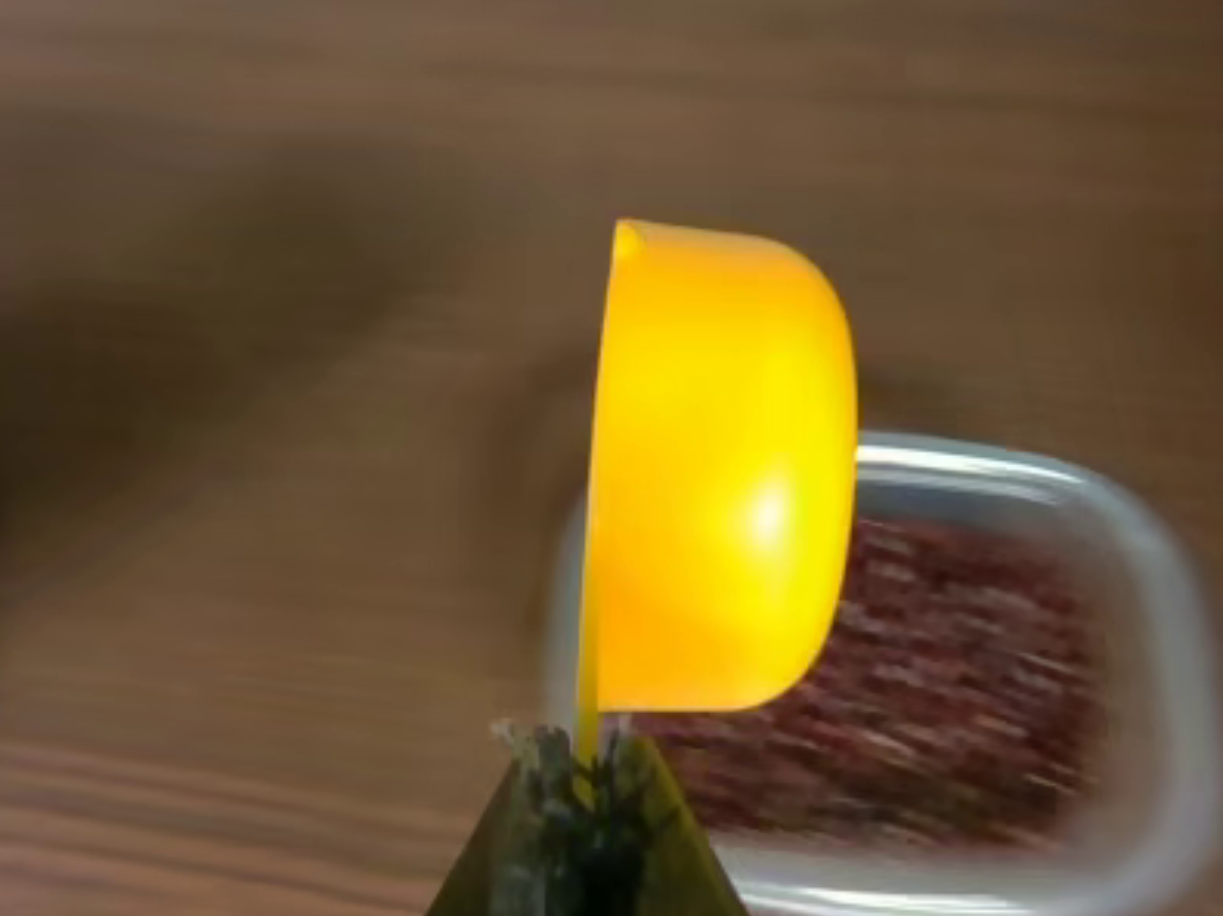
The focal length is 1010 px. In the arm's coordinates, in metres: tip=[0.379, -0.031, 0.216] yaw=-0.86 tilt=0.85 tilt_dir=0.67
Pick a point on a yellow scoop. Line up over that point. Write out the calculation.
Yellow scoop: at (710, 465)
Going straight down, the gripper lands at: (566, 839)
Error right in the image ≈ 0.010 m
Error up in the image ≈ 0.031 m
Image right, in the arm's axes = (cos(yaw), sin(yaw)) = (cos(-0.86), sin(-0.86)) = (0.652, -0.758)
Image up, in the arm's axes = (-sin(yaw), cos(yaw)) = (0.758, 0.652)
Move = error right × image right + error up × image up = 0.010 × (0.652, -0.758) + 0.031 × (0.758, 0.652) = (0.030, 0.013) m
Goal = tip + move = (0.379, -0.031) + (0.030, 0.013) = (0.409, -0.018) m
Distance to move = √(0.030² + 0.013²) = 0.033 m
Lined up to begin with (within 0.02 m)? 0.033 ≥ 0.02, so no
